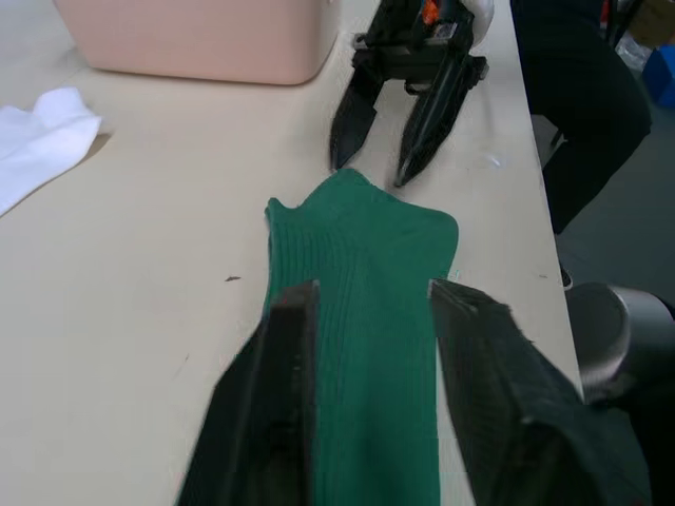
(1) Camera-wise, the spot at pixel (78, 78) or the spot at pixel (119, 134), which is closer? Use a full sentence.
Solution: In this photo, of the spot at pixel (78, 78) and the spot at pixel (119, 134), the one closer to the camera is the spot at pixel (119, 134).
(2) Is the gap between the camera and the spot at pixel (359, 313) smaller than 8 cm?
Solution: No.
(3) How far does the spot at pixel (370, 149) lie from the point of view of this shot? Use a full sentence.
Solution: The camera sees the spot at pixel (370, 149) at a depth of 28.7 cm.
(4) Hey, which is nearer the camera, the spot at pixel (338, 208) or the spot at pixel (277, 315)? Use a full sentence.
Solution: Out of the spot at pixel (338, 208) and the spot at pixel (277, 315), closest to the camera is the spot at pixel (277, 315).
